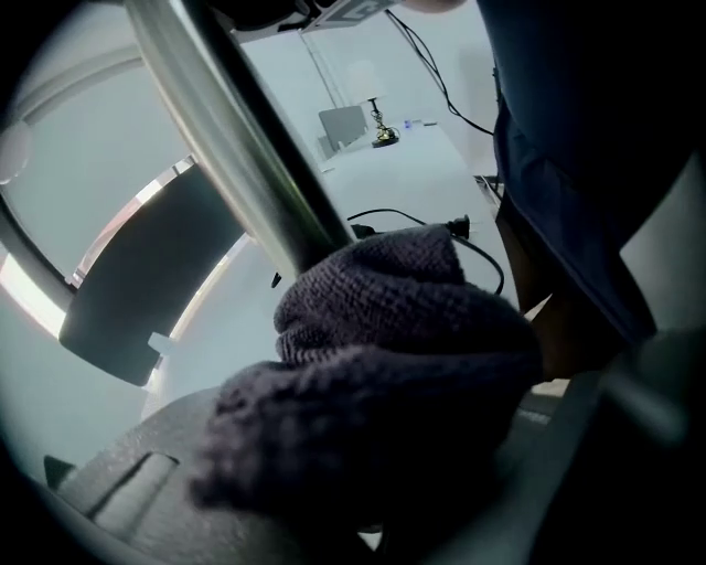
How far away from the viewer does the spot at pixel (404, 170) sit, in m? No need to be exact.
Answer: 0.37m
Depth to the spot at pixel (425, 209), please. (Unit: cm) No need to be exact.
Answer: 25cm
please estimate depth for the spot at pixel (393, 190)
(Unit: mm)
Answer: 318mm
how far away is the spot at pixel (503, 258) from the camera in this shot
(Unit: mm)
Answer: 150mm
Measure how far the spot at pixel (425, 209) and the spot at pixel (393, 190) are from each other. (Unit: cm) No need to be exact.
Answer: 11cm
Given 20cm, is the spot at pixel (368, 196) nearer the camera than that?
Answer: no
